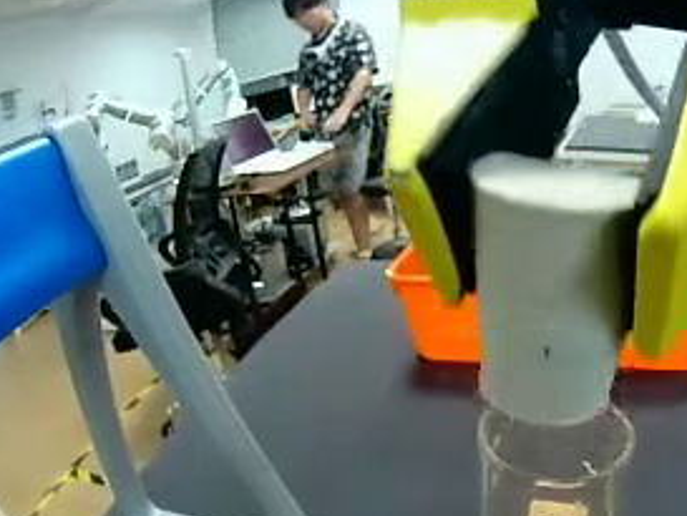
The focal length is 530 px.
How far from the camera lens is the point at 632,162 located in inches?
58.17

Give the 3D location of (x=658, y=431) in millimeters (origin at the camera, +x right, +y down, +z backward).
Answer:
(224, 120, -320)

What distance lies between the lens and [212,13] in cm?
604.5

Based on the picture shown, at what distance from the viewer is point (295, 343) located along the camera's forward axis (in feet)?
1.861

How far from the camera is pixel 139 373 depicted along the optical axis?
2415 millimetres

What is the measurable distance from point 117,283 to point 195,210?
141.1cm

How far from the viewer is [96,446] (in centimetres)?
30.0

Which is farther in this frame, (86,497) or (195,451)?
(86,497)

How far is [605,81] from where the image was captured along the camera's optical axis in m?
4.382

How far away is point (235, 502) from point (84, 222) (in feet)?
0.768

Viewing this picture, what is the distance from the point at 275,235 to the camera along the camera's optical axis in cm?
284.1

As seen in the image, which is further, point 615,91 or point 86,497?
point 615,91

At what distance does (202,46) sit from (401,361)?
21.175 ft

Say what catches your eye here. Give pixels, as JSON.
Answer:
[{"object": "white stopper", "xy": [554, 305]}]

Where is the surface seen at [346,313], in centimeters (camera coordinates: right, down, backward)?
(0.3, 6.3, -61.2)

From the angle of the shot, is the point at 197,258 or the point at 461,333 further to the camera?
the point at 197,258

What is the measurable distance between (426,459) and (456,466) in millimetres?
24

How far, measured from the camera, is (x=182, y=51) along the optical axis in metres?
2.830
